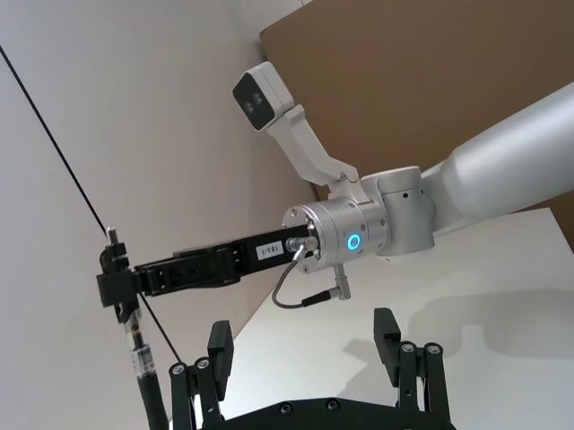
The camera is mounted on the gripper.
how far away is the point at (x=499, y=199) from the camera in this shot
(Unit: centimeters) Answer in JSON.
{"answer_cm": 30.2}
Which is closer to the camera if you compare the point at (x=90, y=407) and the point at (x=517, y=70)? Answer in JSON.
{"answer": "point at (x=90, y=407)"}
Depth reading at the point at (x=201, y=109)? (Unit: centimeters) Answer in JSON.
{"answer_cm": 64.8}
Compute the depth of the point at (x=272, y=296) in camera coordinates. (Unit: centimeters) Answer in JSON.
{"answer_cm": 67.4}
What's the distance between the point at (x=201, y=109) and the point at (x=25, y=222)? (Unit: centimeters) Answer in JSON.
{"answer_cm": 35.7}
